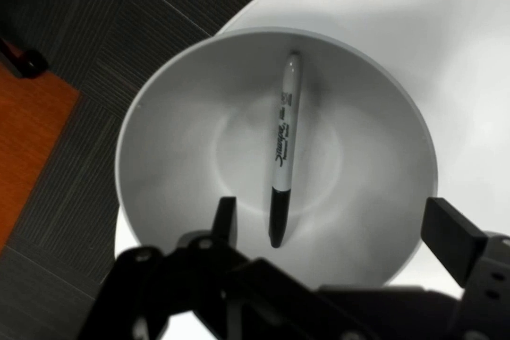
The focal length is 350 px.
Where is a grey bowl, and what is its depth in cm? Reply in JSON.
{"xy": [197, 140], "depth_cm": 23.2}
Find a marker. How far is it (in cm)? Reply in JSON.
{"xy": [291, 83], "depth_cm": 19.8}
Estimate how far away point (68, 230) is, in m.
1.205
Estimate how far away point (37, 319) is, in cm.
137.5
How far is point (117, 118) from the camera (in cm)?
104.2
